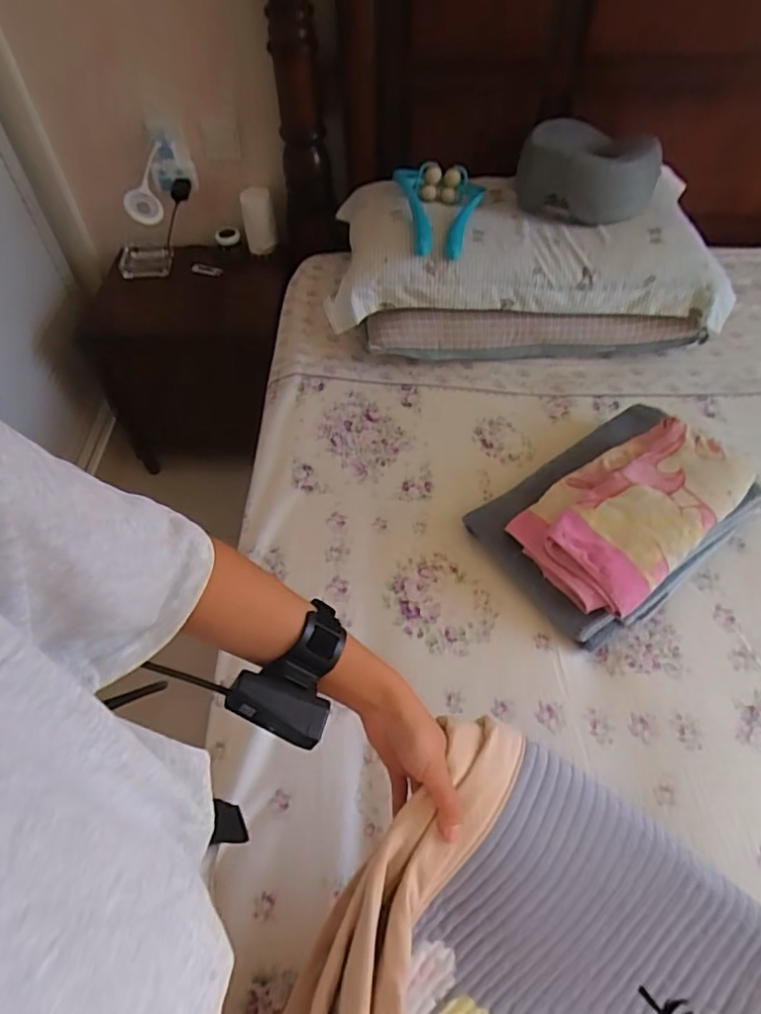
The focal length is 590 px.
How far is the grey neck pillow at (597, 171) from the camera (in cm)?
115.4
